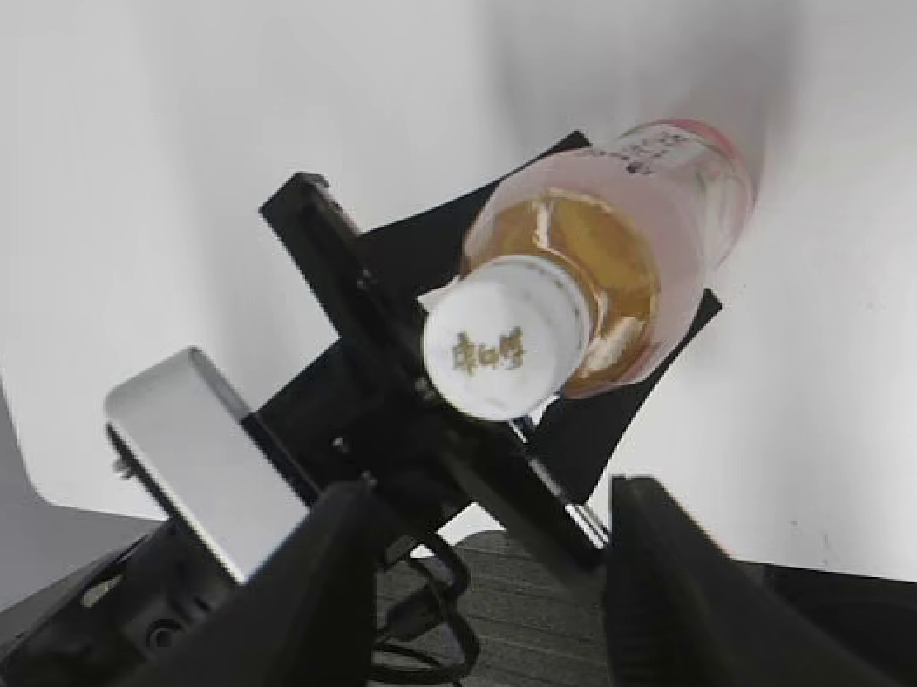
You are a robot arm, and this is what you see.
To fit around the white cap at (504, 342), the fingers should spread 3.4 centimetres.
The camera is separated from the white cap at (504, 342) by 16.0 centimetres.
